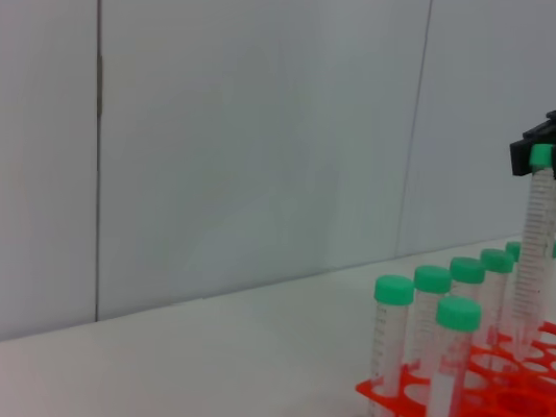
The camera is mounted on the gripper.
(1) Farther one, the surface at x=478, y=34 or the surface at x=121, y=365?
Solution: The surface at x=478, y=34.
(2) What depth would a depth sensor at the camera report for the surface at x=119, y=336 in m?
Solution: Its depth is about 0.516 metres.
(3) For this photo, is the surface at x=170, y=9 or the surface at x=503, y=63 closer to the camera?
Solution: The surface at x=170, y=9, it seems.
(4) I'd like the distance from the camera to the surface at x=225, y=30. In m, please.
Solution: It's about 0.549 metres away.
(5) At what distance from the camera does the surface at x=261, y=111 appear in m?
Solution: The camera is 0.595 metres from the surface at x=261, y=111.
